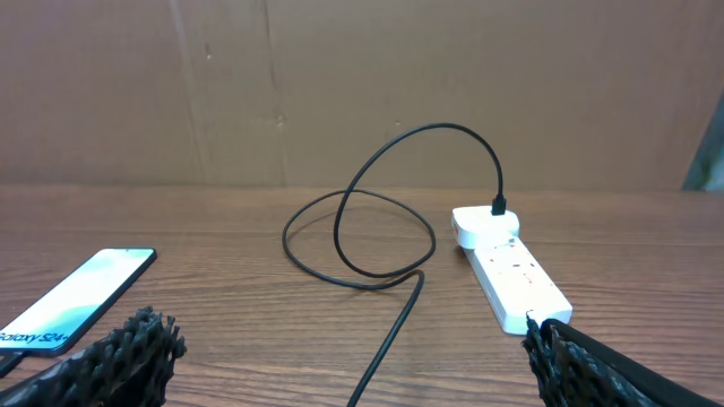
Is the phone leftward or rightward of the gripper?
Left.

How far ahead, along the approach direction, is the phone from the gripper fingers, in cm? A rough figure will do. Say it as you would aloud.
Twenty centimetres.

